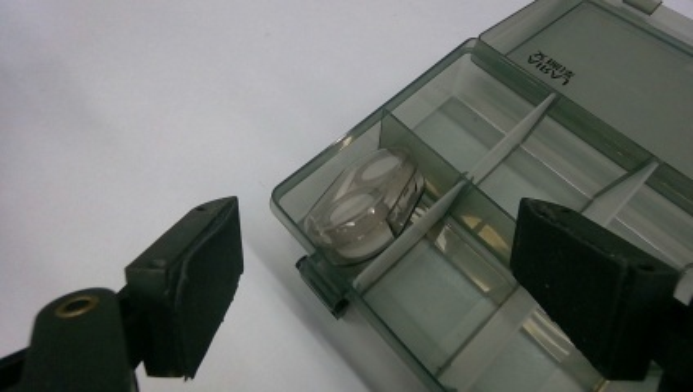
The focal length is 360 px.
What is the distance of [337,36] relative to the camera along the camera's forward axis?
0.772 feet

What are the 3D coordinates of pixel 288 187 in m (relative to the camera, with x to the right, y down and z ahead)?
(-0.023, -0.003, 0.144)

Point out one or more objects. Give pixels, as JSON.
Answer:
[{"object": "little clear tub", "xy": [365, 203]}]

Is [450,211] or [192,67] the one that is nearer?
[450,211]

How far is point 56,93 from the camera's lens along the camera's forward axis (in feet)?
0.721

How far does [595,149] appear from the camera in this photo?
166 mm

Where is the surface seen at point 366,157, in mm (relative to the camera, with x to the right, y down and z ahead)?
(9, -17, 161)

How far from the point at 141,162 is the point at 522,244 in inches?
7.65

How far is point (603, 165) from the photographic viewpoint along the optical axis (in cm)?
16.9

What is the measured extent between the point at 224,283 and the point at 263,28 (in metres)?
0.205

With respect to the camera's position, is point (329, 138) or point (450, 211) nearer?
point (450, 211)

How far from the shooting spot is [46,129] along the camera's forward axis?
0.209 metres

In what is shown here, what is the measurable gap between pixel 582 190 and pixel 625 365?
14.3 centimetres

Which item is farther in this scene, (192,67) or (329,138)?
(192,67)

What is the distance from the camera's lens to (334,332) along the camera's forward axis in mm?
158

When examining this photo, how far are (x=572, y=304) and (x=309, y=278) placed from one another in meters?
0.093

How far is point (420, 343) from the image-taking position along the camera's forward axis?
0.155 m

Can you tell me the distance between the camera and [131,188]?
0.191 m
